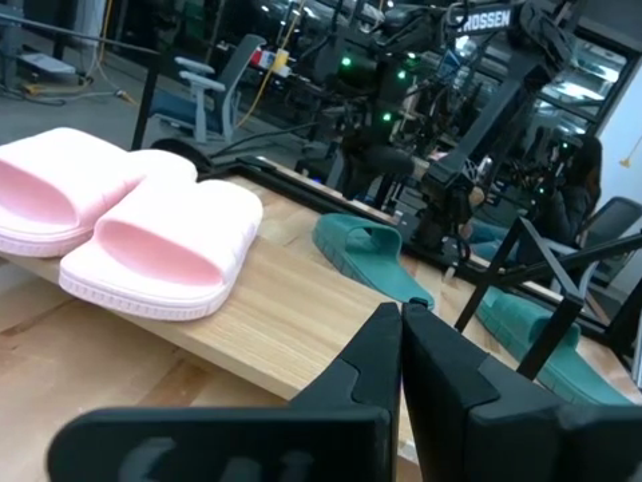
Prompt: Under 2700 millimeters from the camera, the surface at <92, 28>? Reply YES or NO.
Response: NO

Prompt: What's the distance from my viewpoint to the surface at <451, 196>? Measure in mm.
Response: 698 millimeters

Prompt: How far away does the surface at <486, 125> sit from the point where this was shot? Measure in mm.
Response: 654 millimeters

